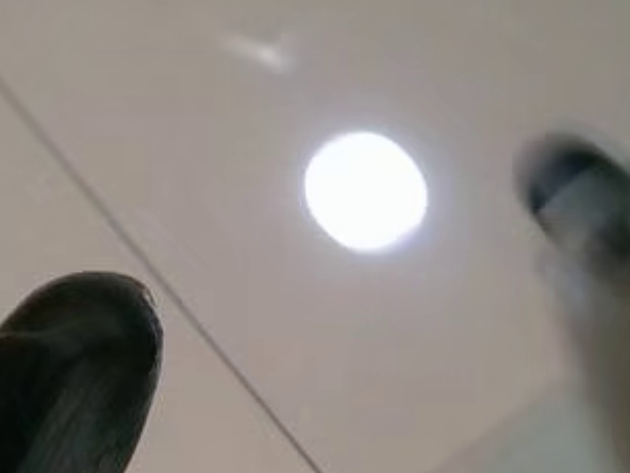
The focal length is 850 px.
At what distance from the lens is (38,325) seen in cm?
8.4

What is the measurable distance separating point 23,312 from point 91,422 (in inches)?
0.70

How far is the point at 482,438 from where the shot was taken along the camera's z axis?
2.131 feet

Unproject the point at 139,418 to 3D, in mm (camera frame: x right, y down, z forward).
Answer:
(-20, 20, 96)

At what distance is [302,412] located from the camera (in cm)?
68.8

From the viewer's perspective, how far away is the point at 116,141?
681mm

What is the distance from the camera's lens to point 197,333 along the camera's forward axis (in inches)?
27.43

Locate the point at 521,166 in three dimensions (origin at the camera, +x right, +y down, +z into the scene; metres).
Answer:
(0.151, -0.051, 0.606)

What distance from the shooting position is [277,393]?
69.0 centimetres

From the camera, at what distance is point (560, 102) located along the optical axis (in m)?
0.592

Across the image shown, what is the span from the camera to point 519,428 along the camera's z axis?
0.636 meters

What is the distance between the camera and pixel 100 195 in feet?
2.274

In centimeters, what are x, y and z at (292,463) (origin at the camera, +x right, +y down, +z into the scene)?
(-1.8, 18.8, 69.8)
